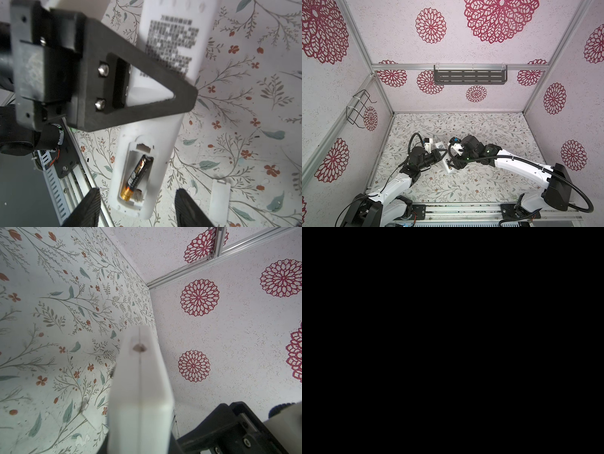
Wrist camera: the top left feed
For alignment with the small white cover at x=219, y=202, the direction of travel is right.
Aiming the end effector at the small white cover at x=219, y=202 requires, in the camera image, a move down.
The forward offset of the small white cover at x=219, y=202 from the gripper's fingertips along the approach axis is 0.070 meters.
